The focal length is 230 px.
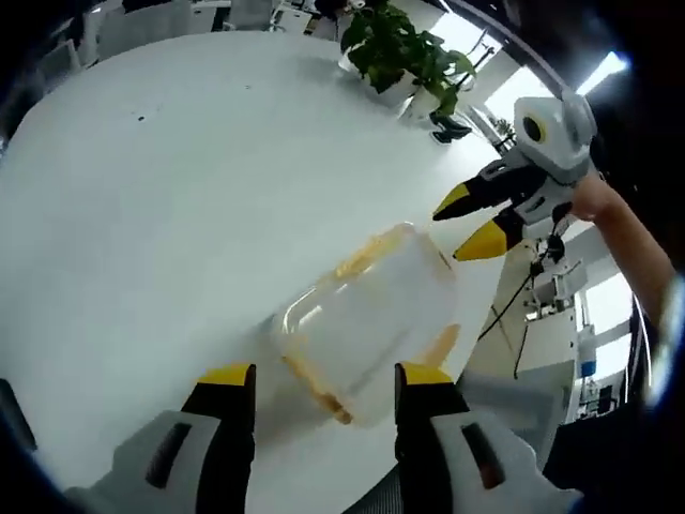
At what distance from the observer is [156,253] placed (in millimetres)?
169

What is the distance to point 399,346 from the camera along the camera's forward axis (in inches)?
9.46

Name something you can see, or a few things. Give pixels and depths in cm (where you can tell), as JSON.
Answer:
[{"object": "round white table", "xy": [161, 193], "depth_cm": 18.8}, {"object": "potted green plant", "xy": [401, 48]}]

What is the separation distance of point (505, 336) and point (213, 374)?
7.926 feet

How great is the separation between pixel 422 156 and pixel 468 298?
0.321 metres

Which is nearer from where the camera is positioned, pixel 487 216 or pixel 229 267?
pixel 229 267

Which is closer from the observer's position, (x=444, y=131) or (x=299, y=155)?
(x=299, y=155)

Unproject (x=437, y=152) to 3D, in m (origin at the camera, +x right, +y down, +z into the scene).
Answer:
(0.267, -0.281, 0.505)

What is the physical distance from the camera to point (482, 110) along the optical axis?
290.5cm

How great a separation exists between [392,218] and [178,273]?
277 millimetres

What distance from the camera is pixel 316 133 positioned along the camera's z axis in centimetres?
32.6

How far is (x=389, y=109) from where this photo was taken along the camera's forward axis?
497 mm

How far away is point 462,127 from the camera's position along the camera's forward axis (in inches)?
23.27

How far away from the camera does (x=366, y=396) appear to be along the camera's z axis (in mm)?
201

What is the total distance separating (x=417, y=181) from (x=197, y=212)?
0.368 metres

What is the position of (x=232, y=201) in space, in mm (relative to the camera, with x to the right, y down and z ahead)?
(-112, -63, 223)

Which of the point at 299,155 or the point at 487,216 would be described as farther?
the point at 487,216

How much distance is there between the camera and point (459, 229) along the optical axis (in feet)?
1.286
